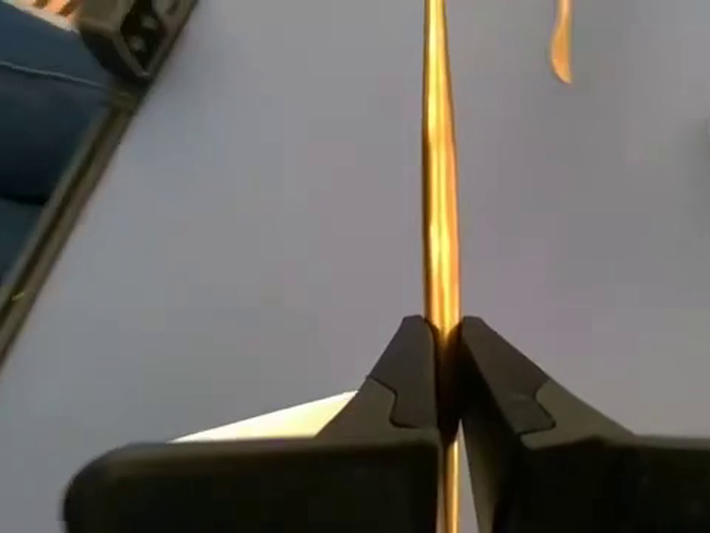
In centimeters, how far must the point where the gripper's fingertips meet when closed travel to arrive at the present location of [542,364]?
22.3

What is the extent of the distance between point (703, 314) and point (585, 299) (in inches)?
3.40

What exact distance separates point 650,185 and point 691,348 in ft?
0.395

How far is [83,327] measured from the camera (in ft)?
1.005

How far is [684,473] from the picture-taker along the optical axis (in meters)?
0.032

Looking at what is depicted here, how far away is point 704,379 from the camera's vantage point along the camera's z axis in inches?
11.78

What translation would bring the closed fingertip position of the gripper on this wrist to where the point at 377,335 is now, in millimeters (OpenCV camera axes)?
(-6, 26, 199)

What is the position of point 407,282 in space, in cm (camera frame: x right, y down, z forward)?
(3.5, 1.0, 31.6)

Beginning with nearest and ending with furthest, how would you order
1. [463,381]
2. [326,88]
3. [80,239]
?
[463,381]
[80,239]
[326,88]

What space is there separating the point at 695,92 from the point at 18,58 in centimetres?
57.4

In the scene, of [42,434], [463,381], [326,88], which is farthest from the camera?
[326,88]

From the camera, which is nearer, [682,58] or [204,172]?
[204,172]

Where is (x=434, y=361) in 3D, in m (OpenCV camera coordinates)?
(0.013, 0.016, 0.080)

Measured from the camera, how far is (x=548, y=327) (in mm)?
308

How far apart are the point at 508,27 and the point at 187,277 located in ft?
1.002

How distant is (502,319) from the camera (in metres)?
0.309

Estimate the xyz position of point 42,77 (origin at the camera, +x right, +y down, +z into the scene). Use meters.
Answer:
(-0.274, -0.166, 0.448)

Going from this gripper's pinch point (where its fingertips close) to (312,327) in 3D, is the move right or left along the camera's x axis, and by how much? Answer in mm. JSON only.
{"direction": "left", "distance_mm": 47}

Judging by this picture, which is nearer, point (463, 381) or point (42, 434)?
point (463, 381)

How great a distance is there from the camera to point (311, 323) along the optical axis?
0.308m

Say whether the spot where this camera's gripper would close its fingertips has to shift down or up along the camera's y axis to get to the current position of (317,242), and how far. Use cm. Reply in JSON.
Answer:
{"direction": "up", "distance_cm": 3.4}

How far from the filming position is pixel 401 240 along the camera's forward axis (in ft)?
1.059

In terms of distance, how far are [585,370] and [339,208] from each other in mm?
195

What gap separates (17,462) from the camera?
0.940 feet

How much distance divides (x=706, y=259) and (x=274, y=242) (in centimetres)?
30.5

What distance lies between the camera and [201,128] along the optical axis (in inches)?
13.46

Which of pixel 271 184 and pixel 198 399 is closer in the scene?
pixel 198 399
